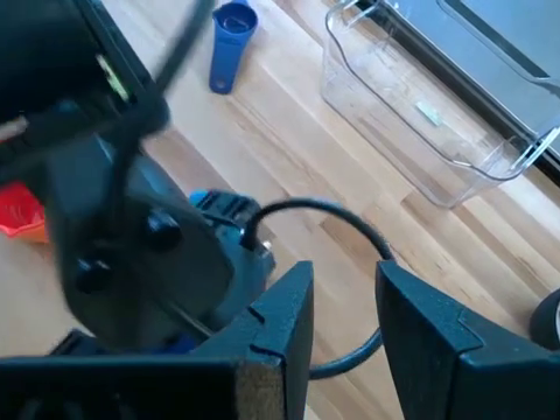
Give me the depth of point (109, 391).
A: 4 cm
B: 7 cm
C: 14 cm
A

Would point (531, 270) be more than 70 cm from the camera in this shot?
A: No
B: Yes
A

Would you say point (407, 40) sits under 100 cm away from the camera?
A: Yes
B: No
A

